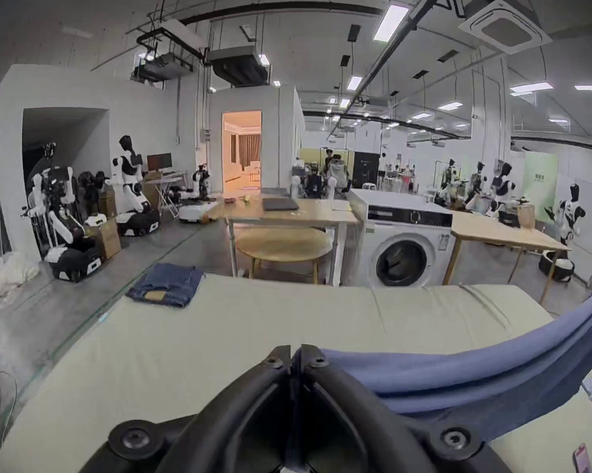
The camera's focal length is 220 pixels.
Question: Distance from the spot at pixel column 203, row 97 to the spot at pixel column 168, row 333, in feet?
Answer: About 20.5 ft.

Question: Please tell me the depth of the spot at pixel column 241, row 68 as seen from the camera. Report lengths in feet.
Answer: The camera is 13.2 ft from the spot at pixel column 241, row 68.

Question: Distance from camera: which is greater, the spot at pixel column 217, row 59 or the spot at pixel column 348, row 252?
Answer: The spot at pixel column 217, row 59 is further.

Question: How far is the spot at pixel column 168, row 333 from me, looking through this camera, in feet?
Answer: I'd say 1.8 ft.

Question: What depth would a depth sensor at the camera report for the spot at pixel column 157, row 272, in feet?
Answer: It's about 2.7 ft away.

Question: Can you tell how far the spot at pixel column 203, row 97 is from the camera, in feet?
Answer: That's 16.0 ft.

